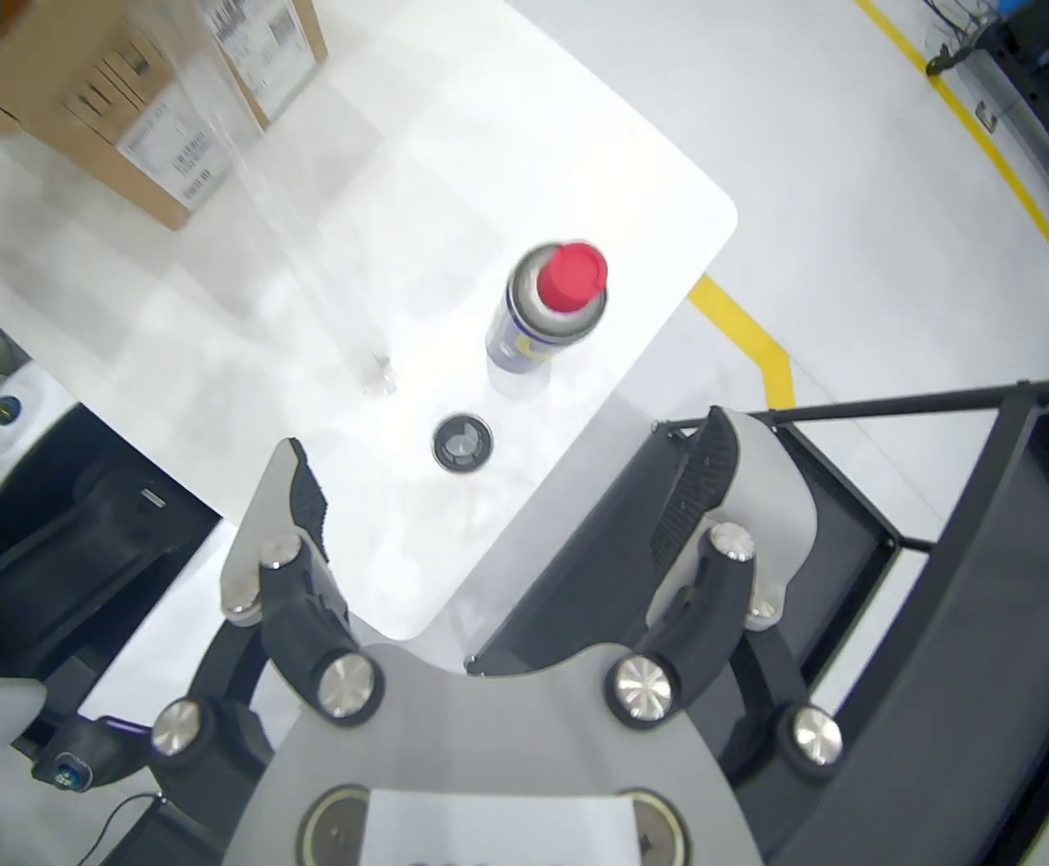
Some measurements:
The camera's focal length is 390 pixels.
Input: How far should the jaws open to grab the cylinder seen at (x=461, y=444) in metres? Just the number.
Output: 0.055
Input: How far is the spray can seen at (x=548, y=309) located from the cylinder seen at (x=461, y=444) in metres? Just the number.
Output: 0.182
